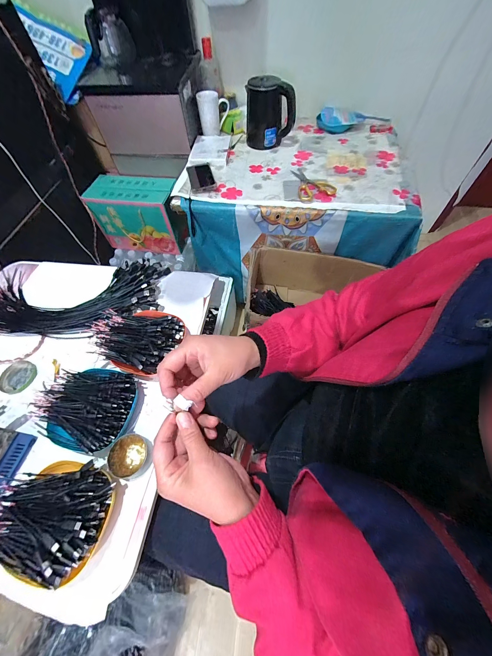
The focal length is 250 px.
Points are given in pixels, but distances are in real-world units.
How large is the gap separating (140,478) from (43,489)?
12.9 centimetres

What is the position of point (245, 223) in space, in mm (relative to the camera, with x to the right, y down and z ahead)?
(-1, -322, 766)

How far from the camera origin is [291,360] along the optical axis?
0.352m

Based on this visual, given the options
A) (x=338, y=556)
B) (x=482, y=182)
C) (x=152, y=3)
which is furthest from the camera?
(x=482, y=182)

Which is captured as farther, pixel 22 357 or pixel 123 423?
pixel 22 357

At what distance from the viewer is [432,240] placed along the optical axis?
1.427 m

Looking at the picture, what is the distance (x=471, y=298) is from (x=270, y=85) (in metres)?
0.919

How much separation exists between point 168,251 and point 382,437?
1037mm

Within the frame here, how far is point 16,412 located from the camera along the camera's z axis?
464 millimetres

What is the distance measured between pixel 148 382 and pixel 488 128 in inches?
61.52

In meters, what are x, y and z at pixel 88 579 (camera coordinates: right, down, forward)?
(-0.213, 0.340, 0.336)

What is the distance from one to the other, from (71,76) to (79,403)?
3.575ft

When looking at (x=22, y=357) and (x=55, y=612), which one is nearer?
(x=55, y=612)

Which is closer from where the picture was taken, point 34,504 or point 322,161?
point 34,504

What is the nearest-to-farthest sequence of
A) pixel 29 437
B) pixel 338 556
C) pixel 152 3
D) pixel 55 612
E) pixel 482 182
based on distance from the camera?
1. pixel 338 556
2. pixel 55 612
3. pixel 29 437
4. pixel 152 3
5. pixel 482 182

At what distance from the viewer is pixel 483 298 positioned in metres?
0.187

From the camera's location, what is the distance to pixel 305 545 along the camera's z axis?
0.233m

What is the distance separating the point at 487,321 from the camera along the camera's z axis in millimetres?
177

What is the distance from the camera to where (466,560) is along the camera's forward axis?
0.458 feet

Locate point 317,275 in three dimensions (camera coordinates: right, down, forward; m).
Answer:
(0.252, -0.183, 0.870)

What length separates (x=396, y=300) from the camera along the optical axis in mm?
254

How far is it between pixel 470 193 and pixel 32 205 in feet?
6.674

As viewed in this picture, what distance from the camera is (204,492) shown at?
241 mm
